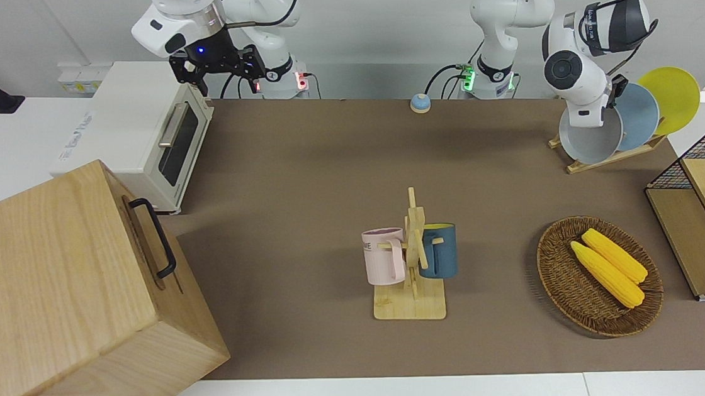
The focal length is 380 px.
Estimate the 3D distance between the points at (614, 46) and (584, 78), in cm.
8.4
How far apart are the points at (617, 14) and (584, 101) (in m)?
0.18
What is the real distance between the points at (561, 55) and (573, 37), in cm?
5.6
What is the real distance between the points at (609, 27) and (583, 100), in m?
0.15
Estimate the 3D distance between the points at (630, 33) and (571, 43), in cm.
9.6
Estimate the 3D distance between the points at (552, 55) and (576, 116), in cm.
17.8
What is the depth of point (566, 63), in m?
0.72
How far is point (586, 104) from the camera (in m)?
0.82
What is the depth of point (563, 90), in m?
0.74
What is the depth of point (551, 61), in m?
0.74
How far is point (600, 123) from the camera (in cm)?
82.2
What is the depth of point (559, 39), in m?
0.75
